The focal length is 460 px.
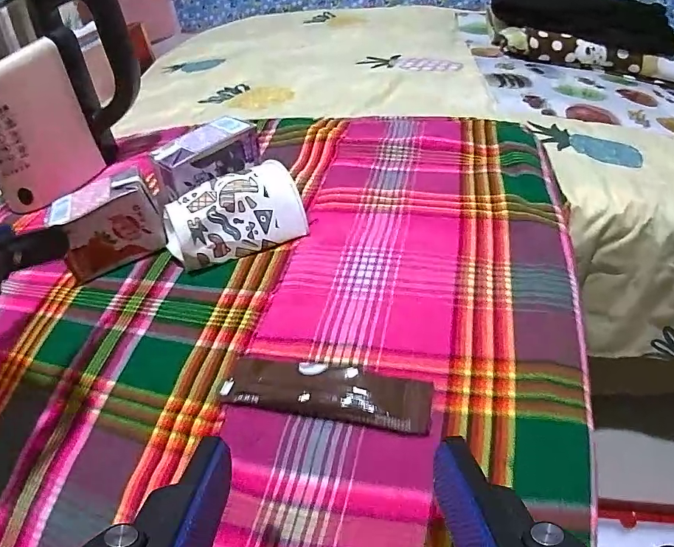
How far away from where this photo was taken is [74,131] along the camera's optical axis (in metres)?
0.379

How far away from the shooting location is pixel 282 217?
27.4cm

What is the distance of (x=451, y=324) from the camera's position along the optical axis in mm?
218

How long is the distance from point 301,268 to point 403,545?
16.1cm

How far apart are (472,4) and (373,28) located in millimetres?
336

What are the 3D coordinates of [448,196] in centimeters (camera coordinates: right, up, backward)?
(7.4, 5.3, -29.7)

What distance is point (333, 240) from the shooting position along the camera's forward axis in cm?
27.3

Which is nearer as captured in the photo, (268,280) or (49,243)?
(49,243)

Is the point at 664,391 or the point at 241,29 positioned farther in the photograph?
the point at 241,29

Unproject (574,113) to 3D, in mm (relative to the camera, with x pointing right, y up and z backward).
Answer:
(361, 257, -601)

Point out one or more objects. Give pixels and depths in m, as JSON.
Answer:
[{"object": "cup", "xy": [234, 214], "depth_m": 0.268}, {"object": "brown wrapper", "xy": [330, 396], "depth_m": 0.186}]

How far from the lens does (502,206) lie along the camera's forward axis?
11.17 inches

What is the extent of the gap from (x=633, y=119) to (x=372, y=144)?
1.712 ft

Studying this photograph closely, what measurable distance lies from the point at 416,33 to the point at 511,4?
0.253m

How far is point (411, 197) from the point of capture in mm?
299

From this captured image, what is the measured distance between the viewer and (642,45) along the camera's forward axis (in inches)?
28.57

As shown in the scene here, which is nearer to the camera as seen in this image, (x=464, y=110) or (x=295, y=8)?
(x=464, y=110)

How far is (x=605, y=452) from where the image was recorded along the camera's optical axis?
0.618 m
